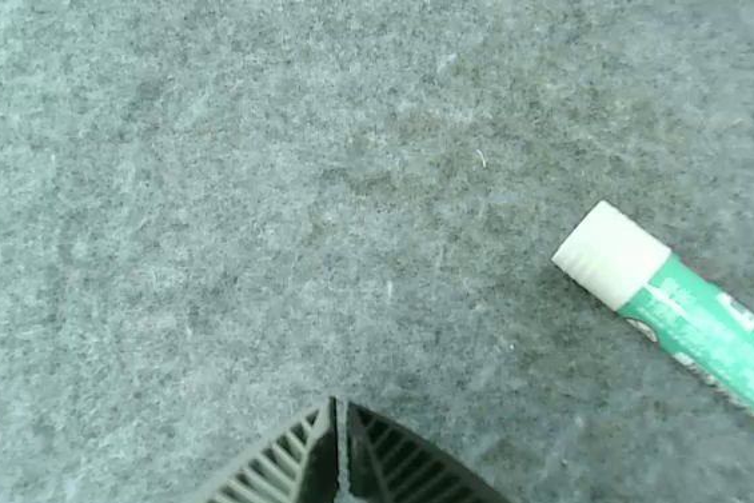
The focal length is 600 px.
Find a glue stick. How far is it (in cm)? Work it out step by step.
Position in the image: (705, 330)
Opposite edges: (680, 364), (733, 298)
Size in the image = sqrt((733 - 680)^2 + (364 - 298)^2) = 85 px
True size: about 1.9 cm
Distance from the camera = focal length * true size / size in the image = 600 * 1.9 / 85 = 13.4 cm
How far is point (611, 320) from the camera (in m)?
0.16
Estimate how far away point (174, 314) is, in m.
0.16
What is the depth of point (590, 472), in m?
0.15
